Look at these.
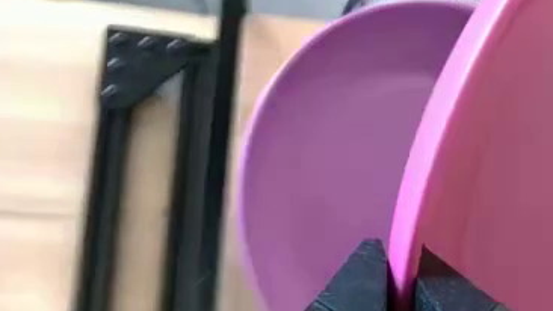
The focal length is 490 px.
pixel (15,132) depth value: 15.3 in
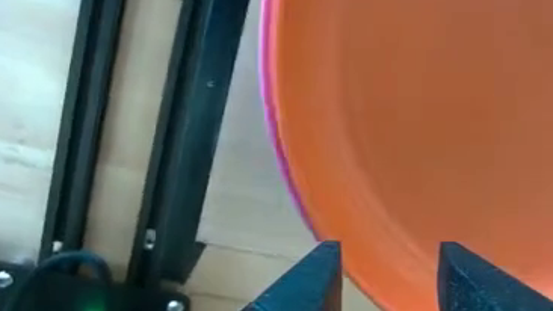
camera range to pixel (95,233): 14.0 in
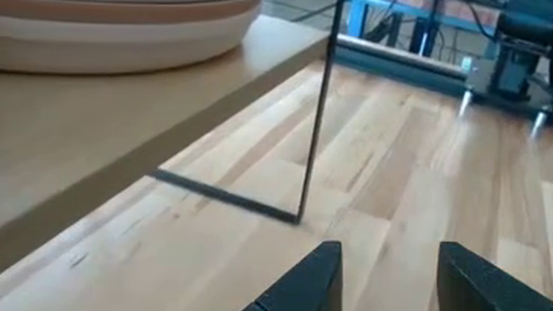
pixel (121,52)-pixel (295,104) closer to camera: pixel (121,52)
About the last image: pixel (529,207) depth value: 17.3 in
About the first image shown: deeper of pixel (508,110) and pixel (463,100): pixel (508,110)
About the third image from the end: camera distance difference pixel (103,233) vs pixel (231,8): 5.8 in
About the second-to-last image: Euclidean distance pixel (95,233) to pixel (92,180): 1.5 in
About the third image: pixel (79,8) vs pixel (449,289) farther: pixel (79,8)
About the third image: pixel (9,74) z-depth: 7.1 in
